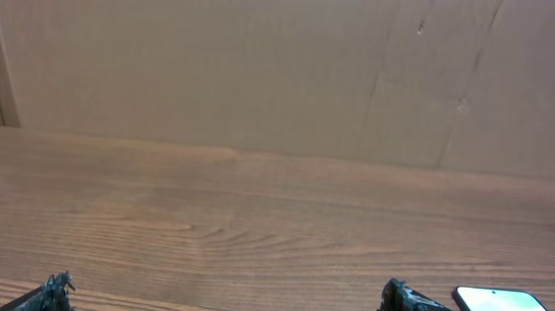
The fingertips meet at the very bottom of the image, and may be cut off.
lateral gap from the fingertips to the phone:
0.26 m to the right
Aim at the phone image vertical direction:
down
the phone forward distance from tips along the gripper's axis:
0.15 m
